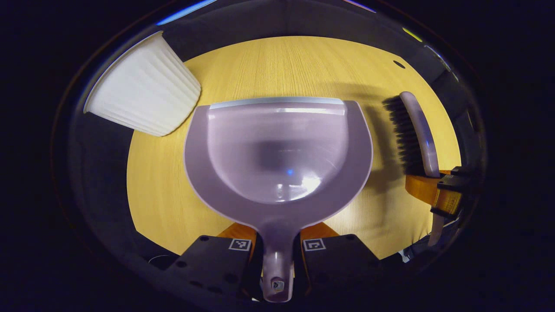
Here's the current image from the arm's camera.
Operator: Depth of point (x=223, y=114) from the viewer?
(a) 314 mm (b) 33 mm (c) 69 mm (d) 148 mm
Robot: d
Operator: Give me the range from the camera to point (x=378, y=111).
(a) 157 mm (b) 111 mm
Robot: a
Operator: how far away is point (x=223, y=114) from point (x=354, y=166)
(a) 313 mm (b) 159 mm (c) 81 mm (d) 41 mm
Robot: b
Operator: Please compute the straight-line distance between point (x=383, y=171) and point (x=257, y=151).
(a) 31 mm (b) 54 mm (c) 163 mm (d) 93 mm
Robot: c
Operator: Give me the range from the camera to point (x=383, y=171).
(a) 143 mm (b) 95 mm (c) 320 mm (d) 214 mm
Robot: a
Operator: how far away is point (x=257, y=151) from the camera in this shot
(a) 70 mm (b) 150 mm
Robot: b
